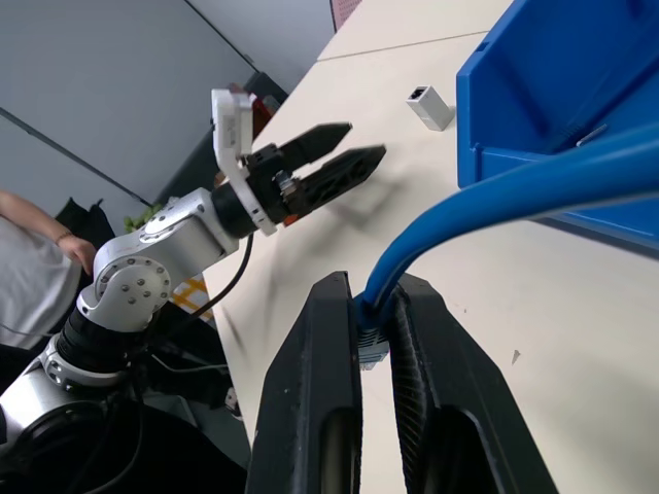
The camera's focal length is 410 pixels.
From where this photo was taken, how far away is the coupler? 13 in
